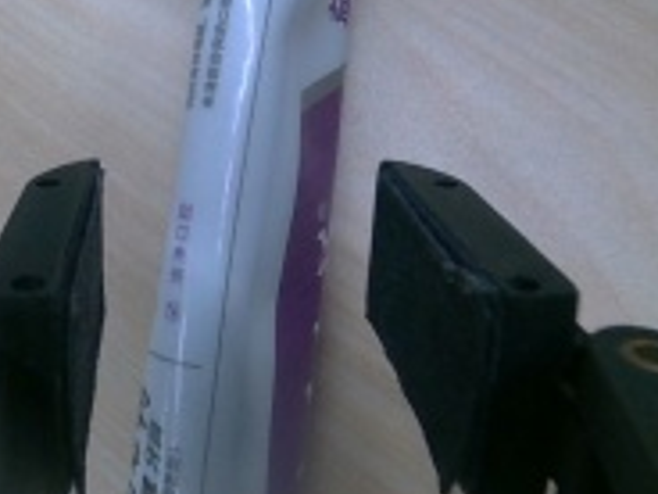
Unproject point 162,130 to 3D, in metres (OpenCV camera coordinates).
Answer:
(-0.035, -0.025, 0.161)

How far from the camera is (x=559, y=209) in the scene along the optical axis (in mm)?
159

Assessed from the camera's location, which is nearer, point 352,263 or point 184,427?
point 184,427

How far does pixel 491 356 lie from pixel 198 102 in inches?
2.96

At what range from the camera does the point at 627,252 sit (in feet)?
0.52

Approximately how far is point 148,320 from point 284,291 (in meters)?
0.04

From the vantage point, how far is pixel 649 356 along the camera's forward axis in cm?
7.2

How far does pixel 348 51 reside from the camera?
0.527ft

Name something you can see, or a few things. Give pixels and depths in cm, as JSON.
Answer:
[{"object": "tube", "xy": [255, 248], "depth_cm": 13.1}]

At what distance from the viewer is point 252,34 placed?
12.8cm

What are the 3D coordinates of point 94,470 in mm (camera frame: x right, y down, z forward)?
(-49, 47, 160)

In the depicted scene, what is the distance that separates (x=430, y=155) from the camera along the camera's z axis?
0.16 m

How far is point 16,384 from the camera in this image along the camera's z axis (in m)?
0.07

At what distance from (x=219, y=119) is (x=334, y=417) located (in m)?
0.07

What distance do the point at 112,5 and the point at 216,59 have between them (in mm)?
49

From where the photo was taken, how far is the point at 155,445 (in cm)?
13.0

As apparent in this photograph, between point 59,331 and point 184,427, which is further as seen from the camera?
point 184,427

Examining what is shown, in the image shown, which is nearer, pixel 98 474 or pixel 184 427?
pixel 184 427
